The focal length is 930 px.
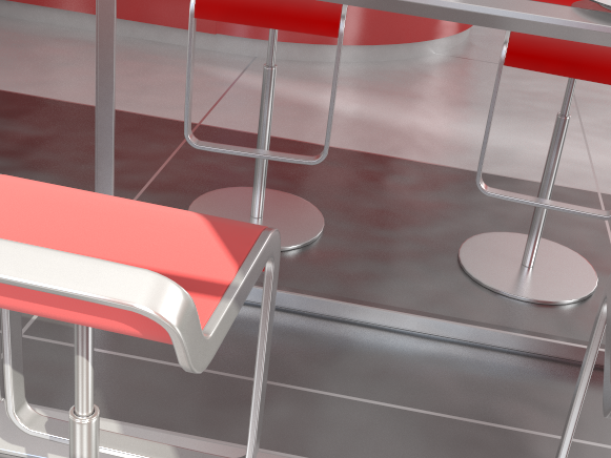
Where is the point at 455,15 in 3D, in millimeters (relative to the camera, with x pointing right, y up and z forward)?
(221, 315, 1362)

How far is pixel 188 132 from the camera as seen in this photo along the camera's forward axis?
2.56 meters

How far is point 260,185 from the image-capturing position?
9.18 feet

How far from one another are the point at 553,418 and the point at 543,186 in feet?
2.51

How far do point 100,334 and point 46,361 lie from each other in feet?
0.51

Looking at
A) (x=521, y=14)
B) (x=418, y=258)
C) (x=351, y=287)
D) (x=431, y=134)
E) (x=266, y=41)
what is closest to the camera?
(x=521, y=14)

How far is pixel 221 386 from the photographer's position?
211 cm

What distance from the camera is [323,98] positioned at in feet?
12.9

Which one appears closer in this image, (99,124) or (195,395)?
(195,395)

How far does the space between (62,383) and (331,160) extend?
155 centimetres

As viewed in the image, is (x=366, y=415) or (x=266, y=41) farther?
(x=266, y=41)

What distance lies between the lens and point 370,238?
2829 mm

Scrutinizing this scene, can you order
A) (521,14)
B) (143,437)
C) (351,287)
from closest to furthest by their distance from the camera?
(521,14), (143,437), (351,287)

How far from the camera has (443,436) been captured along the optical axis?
2026 millimetres

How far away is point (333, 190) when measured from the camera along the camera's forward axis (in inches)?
123

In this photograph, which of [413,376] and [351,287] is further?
[351,287]

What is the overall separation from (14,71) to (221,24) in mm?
961

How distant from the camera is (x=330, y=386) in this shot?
84.6 inches

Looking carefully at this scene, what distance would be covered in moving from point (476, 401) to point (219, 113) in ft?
6.12

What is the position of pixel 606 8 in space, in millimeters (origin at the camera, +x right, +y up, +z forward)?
(455, 334, 1393)

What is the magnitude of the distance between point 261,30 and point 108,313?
11.5 ft

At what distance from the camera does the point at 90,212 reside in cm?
119

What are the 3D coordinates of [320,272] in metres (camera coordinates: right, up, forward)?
(0.04, -0.12, 2.61)
